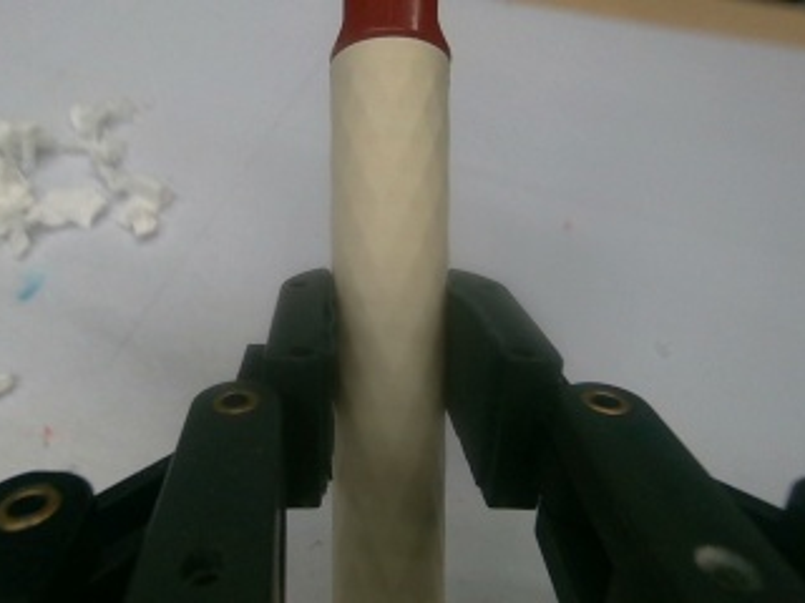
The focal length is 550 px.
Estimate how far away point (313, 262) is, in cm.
20.6
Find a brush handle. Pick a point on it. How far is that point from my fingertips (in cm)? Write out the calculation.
Where the fingertips would meet: pixel (386, 343), depth ≈ 11.2 cm
Brush handle: pixel (388, 227), depth ≈ 9.6 cm
Forward = object depth − fingertip depth = 9.6 − 11.2 = -1.6 cm
Right of the fingertips ≈ -0.1 cm
Down from the fingertips ≈ -2.2 cm
Total distance = √(forward² + right² + down²) = √((-1.6)² + (-0.1)² + (-2.2)²) = 2.7 cm
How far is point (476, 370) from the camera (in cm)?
8.6
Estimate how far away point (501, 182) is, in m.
0.23
